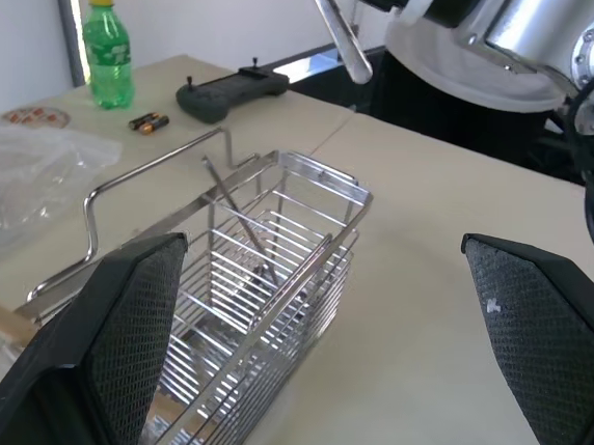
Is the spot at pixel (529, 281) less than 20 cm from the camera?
yep
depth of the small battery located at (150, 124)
That's 57 cm.
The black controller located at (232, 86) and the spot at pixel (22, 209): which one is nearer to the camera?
The spot at pixel (22, 209) is nearer the lens.
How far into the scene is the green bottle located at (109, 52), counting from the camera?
I'd say 57 cm.
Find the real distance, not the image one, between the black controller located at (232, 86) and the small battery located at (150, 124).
Straight line: 17 cm.
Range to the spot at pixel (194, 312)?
Estimated at 32 cm.
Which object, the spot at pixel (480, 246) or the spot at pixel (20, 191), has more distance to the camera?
The spot at pixel (20, 191), I'd say.
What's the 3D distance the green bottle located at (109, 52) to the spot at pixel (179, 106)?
Roughly 13 cm.
